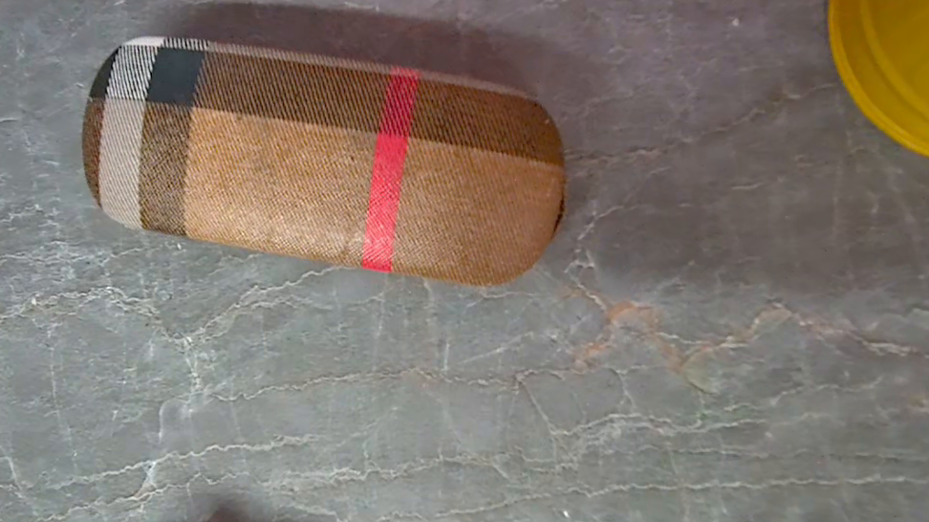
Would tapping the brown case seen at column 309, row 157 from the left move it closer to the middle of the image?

yes

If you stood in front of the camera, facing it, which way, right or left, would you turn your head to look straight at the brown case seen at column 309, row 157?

right

